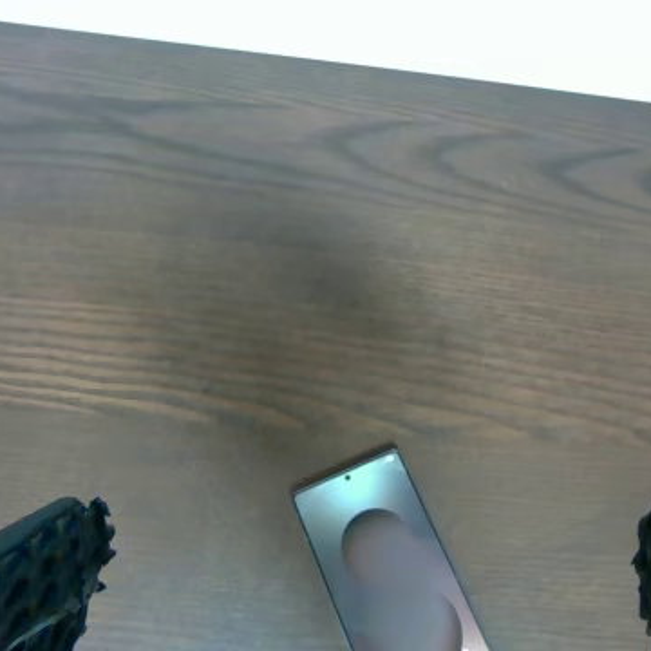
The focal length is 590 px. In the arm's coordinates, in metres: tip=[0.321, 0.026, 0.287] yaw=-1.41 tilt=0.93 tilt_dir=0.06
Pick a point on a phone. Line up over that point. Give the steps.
Phone: pixel (387, 570)
Spot straight below the gripper: (304, 599)
Offset right in the picture: about 0.050 m
Offset up in the picture: about 0.016 m
Picture right, in the arm's axes = (cos(yaw), sin(yaw)) = (cos(-1.41), sin(-1.41)) = (0.160, -0.987)
Picture up, in the arm's axes = (-sin(yaw), cos(yaw)) = (0.987, 0.160)
Move = offset right * picture right + offset up * picture up = 0.050 * (0.160, -0.987) + 0.016 * (0.987, 0.160) = (0.024, -0.047) m
Target = tip + move = (0.321, 0.026) + (0.024, -0.047) = (0.345, -0.021) m
Length of the move = sqrt(0.024^2 + (-0.047)^2) = 0.053 m
Lined up already (within 0.02 m)? 0.053 >= 0.02, so no
